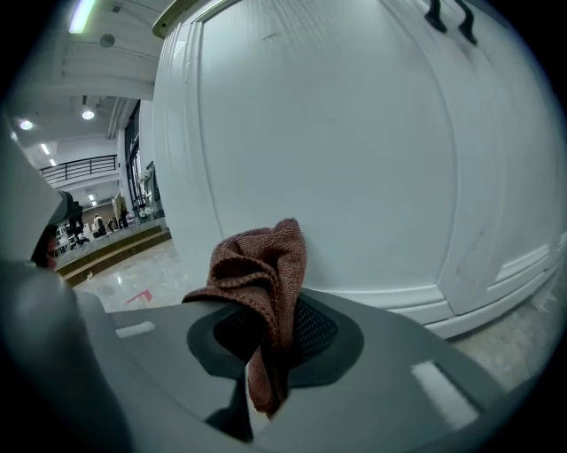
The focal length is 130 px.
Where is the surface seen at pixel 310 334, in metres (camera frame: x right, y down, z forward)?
(0.018, 0.075, 0.073)

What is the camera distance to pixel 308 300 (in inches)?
3.13

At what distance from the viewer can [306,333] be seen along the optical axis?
0.078 metres

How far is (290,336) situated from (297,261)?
0.064 meters

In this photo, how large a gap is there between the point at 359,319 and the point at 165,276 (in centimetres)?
98.7

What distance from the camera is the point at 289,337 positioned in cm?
8.6

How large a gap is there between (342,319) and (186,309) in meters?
0.078

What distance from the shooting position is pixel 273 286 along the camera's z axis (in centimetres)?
7.7

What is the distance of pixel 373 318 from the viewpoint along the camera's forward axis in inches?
2.02

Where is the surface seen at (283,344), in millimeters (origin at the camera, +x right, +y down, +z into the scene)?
(0, 96, 84)

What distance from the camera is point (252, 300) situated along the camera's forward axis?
68 mm

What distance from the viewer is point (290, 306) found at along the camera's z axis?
0.285 ft

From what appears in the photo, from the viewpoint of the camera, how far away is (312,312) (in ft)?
0.241

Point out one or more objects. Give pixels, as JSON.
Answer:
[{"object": "cloth", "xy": [262, 274]}]

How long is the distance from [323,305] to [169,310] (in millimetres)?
83
